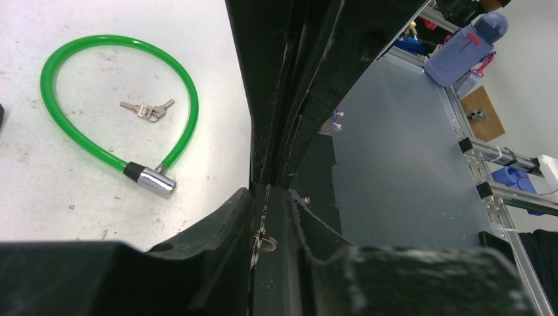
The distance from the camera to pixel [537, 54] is 205 centimeters.
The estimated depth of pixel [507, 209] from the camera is 63 centimeters.
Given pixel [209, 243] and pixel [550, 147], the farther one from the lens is pixel [550, 147].
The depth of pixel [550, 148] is 186 centimeters.
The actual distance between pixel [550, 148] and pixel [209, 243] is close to 255 centimeters.
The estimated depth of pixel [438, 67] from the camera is 78 centimeters.
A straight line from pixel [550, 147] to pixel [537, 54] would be 71 centimeters long.
